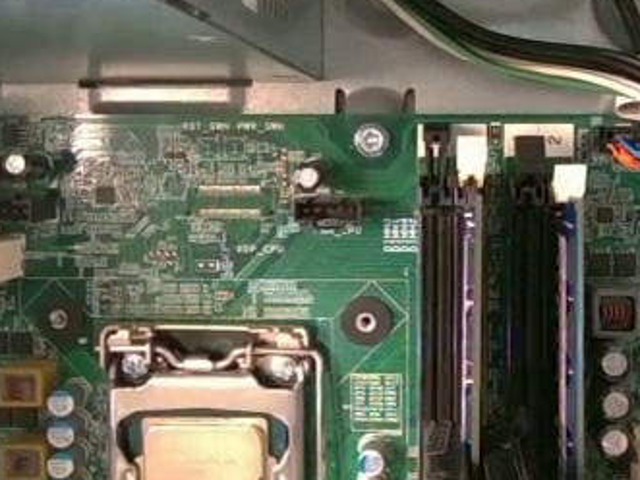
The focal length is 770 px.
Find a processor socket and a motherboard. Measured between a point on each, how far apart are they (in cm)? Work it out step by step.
Processor socket: at (215, 450), depth ≈ 17.9 cm
Motherboard: at (107, 339), depth ≈ 18.2 cm
Offset across the image ≈ 3.7 cm
Depth offset = 18.2 - 17.9 = 0.3 cm
Total distance = √(offset across the image² + depth offset²) = √(3.7² + 0.3²) = 3.7 cm
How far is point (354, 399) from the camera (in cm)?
18.3
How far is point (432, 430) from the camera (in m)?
0.16
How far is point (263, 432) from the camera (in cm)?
17.9
